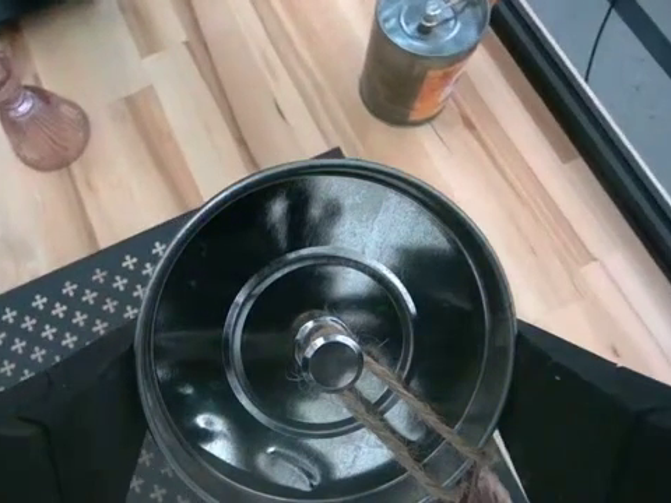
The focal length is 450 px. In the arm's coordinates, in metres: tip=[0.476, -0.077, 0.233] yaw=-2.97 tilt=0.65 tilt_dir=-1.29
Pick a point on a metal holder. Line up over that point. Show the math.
Metal holder: at (325, 348)
Where the gripper would land: (315, 330)
Error right in the picture ~ 0.001 m
Error up in the picture ~ -0.005 m
Picture right, in the arm's axes = (cos(yaw), sin(yaw)) = (cos(-2.97), sin(-2.97)) = (-0.985, -0.171)
Picture up, in the arm's axes = (-sin(yaw), cos(yaw)) = (0.171, -0.985)
Move = error right * picture right + error up * picture up = 0.001 * (-0.985, -0.171) + (-0.005) * (0.171, -0.985) = (-0.002, 0.005) m
New position = tip + move = (0.476, -0.077) + (-0.002, 0.005) = (0.474, -0.072) m
Distance to move = sqrt((-0.002)**2 + 0.005**2) = 0.005 m
Lined up to begin with (within 0.02 m)? 0.005 < 0.02, so yes
